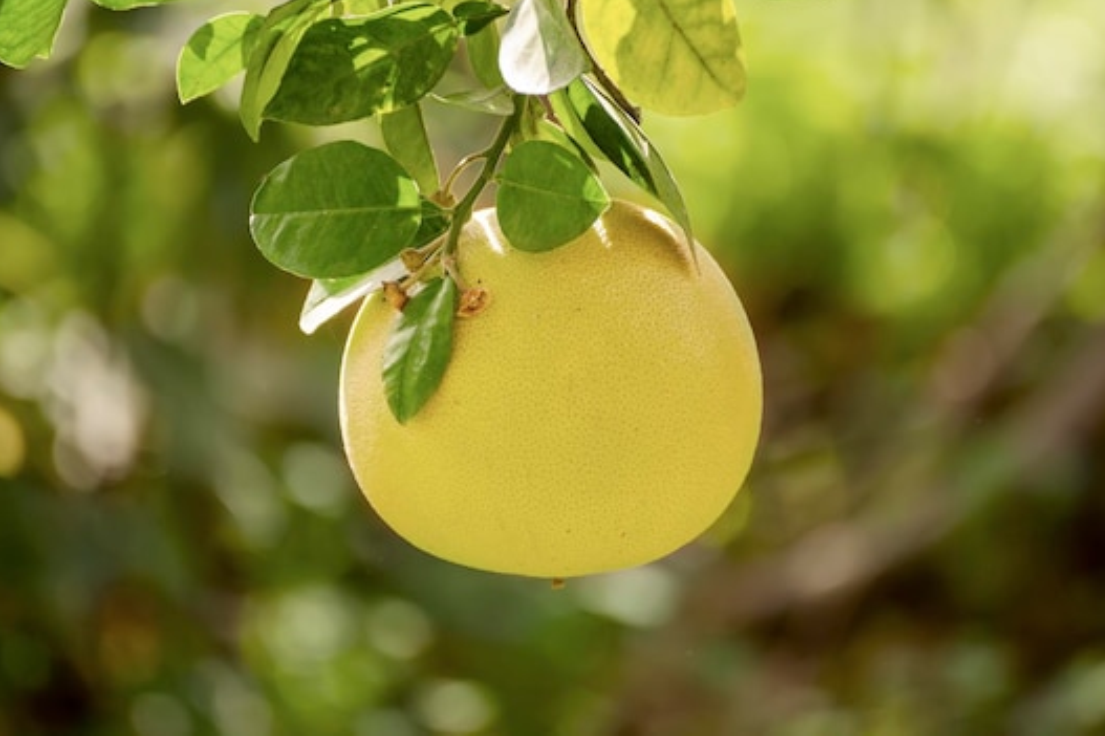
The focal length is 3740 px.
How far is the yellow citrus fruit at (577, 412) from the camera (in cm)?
110.0
